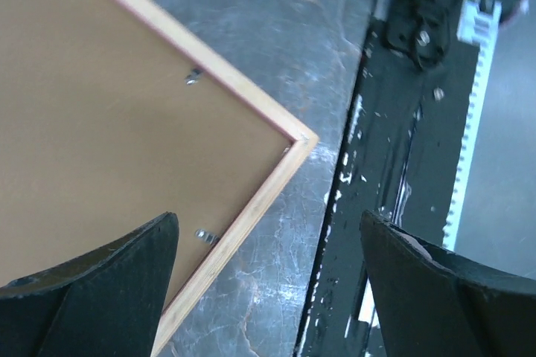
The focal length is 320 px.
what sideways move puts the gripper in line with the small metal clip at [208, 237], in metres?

left 0.052 m

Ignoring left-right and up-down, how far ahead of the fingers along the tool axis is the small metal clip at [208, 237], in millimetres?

approximately 56 mm

